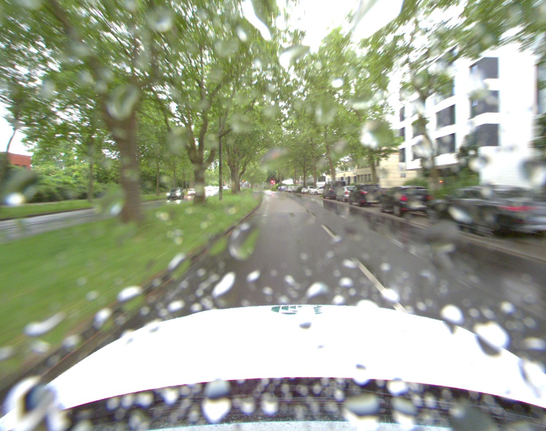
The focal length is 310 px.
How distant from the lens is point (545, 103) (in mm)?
20450

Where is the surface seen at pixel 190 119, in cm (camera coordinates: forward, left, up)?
(2092, 547, 639)

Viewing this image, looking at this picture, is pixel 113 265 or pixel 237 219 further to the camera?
pixel 237 219

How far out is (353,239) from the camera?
8.98 metres

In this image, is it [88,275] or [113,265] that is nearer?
[88,275]

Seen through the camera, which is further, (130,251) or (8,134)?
(8,134)

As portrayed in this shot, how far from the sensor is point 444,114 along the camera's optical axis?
33.4 meters

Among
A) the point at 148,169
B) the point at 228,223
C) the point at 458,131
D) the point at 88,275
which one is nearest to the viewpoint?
the point at 88,275

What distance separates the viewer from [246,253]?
7.55m

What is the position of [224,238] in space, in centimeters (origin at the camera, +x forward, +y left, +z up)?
(985, 145, -67)

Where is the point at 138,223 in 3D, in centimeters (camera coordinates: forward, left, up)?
(992, 405, -21)

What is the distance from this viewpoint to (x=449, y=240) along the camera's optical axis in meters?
8.30

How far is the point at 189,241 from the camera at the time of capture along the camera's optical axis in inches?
316

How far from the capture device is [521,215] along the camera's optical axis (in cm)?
751

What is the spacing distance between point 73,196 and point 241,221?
32743 millimetres

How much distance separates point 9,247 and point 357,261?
24.5 feet

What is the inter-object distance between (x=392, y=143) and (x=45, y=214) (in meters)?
26.5

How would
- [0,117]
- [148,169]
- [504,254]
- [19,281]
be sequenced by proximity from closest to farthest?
[19,281], [504,254], [0,117], [148,169]

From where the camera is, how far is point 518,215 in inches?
295

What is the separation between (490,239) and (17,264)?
10.2 m

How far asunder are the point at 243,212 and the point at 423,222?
29.6ft

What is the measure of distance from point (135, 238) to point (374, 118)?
2576cm

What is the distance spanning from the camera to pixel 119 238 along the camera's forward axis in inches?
318
